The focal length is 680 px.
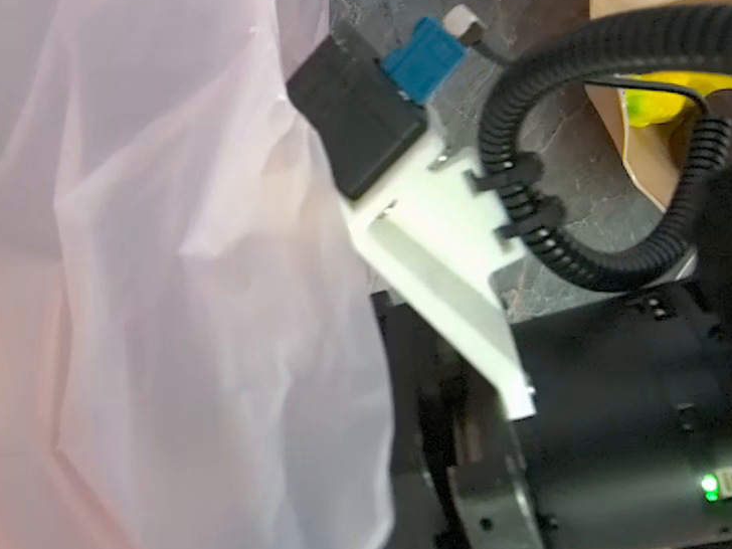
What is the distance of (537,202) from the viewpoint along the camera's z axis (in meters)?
0.153

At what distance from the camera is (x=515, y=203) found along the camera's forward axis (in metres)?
0.150

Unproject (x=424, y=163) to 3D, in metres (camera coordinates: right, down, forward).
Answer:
(0.011, -0.022, 0.141)

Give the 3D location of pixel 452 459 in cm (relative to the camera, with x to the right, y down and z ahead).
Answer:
(1.8, 3.7, 16.6)

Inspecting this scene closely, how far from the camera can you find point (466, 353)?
157mm

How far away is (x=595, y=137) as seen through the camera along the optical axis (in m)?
0.459

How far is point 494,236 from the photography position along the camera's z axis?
0.502 feet

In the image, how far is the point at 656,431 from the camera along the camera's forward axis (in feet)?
0.545

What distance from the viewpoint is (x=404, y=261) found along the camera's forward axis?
14.3 centimetres

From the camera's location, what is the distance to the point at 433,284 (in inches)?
5.81

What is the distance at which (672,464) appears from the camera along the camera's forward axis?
0.543 ft
